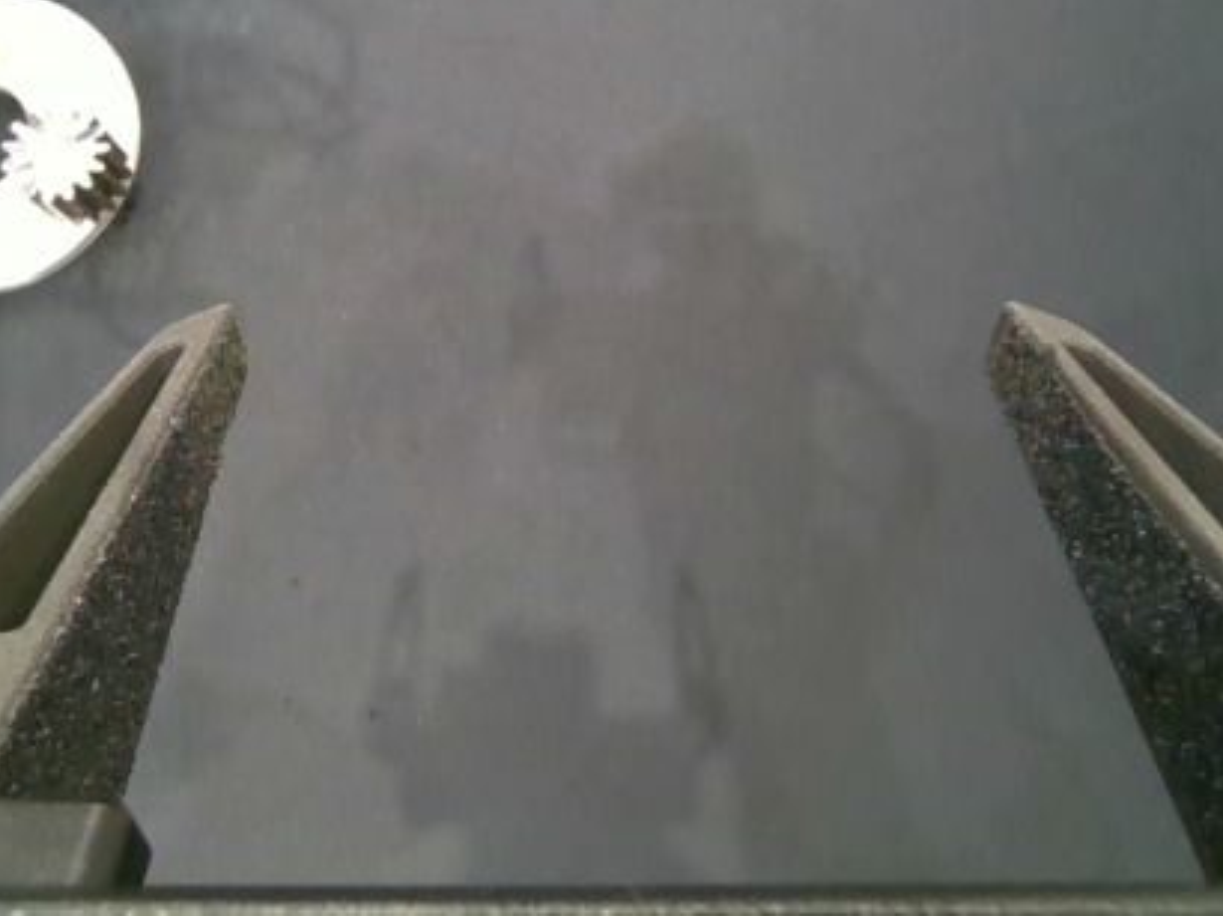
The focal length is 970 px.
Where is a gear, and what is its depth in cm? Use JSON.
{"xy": [67, 159], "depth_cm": 37.9}
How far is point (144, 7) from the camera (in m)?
0.43
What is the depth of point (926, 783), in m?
0.36
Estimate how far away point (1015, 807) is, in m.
0.36
